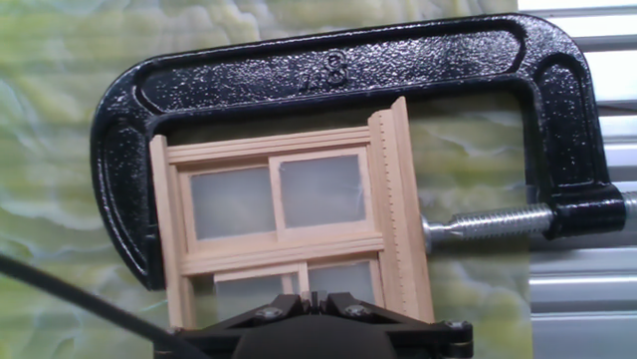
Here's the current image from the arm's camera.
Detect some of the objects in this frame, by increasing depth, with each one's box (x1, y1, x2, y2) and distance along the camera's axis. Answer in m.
1. wooden miniature window frame: [150, 98, 434, 328]; 0.256 m
2. black metal C-clamp: [91, 14, 637, 289]; 0.262 m

